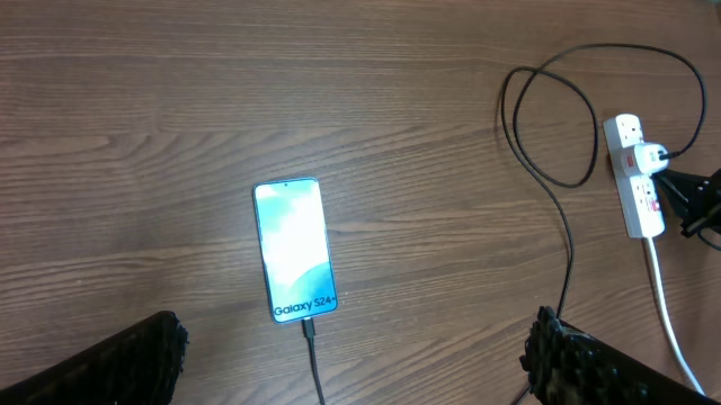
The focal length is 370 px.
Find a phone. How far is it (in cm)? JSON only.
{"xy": [288, 204], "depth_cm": 42.4}
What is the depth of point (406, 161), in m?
0.490
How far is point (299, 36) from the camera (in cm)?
46.5
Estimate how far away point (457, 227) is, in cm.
50.3
